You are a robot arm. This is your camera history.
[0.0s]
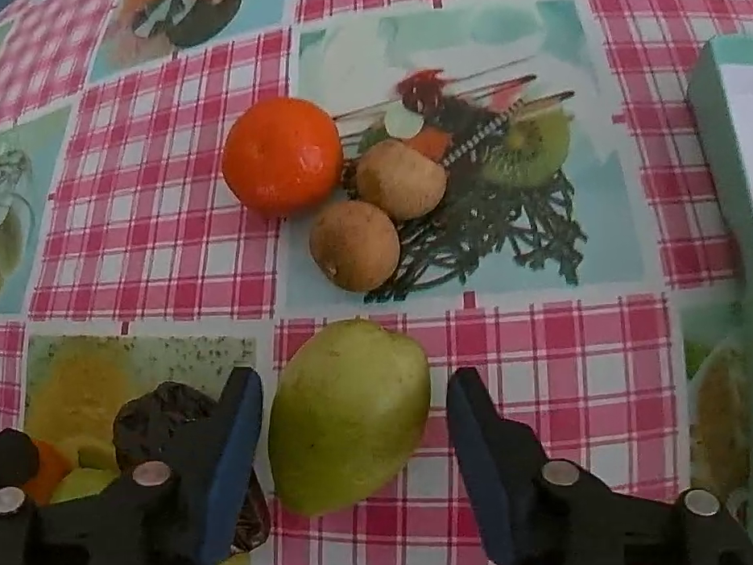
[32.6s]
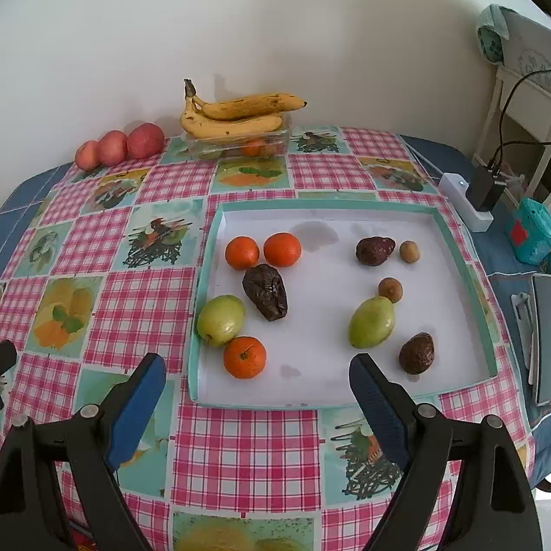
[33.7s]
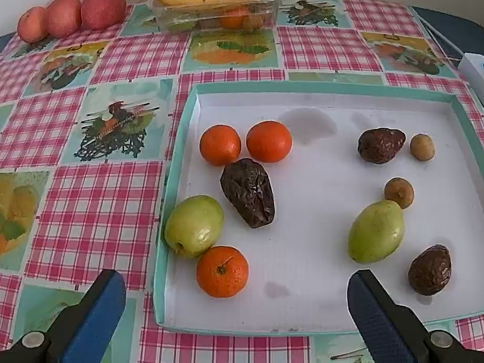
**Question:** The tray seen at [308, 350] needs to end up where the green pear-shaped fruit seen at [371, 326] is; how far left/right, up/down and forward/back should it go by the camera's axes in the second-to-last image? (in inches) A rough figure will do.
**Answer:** right: 2 inches / up: 1 inch / back: 1 inch

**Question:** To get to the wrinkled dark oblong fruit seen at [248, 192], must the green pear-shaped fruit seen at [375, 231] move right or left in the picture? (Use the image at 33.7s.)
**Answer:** left

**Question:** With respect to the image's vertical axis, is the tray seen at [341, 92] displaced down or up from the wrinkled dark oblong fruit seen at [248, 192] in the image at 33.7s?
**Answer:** up

